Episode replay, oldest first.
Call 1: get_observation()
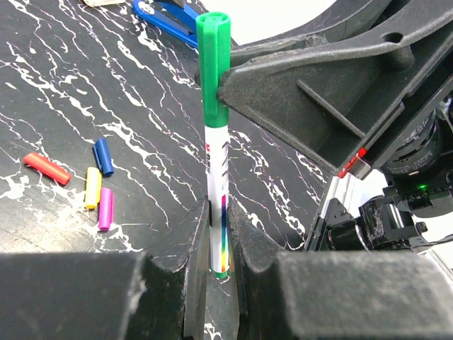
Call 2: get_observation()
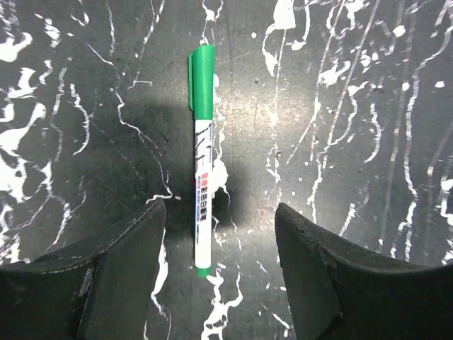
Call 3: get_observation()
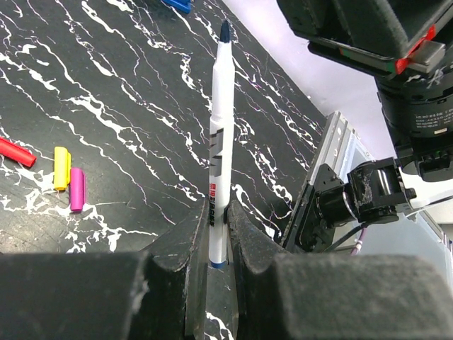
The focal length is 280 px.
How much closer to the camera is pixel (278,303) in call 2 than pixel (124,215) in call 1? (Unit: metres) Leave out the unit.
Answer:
0.10
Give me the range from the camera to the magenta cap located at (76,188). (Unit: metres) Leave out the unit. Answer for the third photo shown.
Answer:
0.27
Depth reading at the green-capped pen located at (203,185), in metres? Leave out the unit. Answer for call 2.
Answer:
0.17
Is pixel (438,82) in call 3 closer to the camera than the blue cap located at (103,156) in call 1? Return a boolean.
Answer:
True
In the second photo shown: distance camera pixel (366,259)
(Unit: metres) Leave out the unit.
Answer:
0.07
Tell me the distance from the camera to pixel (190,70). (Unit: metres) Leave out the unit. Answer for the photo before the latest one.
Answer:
0.16
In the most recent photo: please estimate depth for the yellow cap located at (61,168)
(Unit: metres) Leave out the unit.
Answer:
0.27
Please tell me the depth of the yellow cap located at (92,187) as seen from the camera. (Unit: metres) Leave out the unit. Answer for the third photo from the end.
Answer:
0.28
